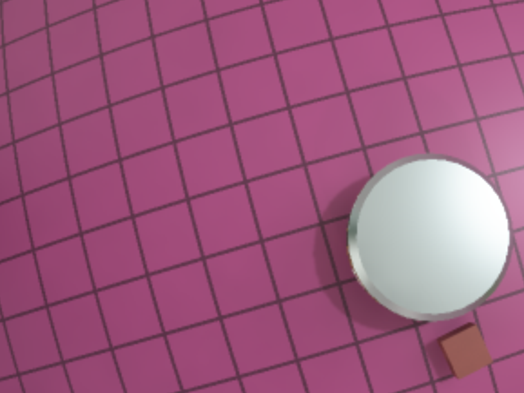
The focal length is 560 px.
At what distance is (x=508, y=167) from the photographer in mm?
299

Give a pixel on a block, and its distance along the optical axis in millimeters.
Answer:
(465,350), 275 millimeters

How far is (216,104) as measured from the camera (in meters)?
0.322

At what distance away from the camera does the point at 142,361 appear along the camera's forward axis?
309 mm

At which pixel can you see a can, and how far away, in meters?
(430, 237), 0.265 meters

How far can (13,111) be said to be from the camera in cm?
33.8
